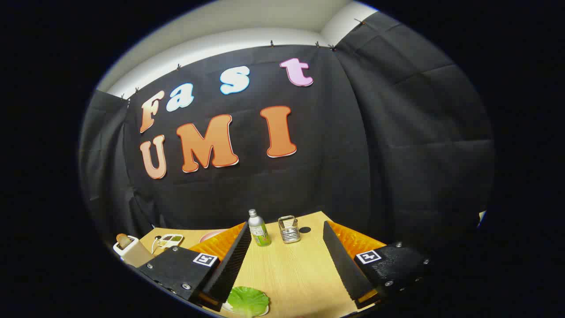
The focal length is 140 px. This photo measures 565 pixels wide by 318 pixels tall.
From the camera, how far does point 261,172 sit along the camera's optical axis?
75.4 cm

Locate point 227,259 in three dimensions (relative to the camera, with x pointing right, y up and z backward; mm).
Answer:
(-38, -72, -69)

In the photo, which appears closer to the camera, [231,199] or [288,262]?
[288,262]

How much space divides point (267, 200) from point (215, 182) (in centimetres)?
31.0

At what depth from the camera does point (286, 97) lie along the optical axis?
29.06 inches

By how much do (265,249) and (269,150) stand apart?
54.2 cm

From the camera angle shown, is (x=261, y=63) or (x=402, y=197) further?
(x=261, y=63)

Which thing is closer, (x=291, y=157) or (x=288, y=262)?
(x=288, y=262)

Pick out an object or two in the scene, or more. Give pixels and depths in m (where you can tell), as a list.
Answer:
- counter (287, 269): 0.345 m
- toaster (131, 251)

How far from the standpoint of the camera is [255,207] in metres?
0.759

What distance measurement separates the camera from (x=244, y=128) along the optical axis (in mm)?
725

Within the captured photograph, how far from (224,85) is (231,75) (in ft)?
0.294

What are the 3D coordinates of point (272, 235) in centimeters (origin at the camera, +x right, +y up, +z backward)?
(-6.3, -37.5, -59.5)

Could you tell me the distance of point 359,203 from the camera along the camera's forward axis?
755 millimetres

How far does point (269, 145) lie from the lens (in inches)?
29.45

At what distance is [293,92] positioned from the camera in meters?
0.740

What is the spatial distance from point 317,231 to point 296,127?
60.5 centimetres

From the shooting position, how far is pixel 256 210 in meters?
0.760
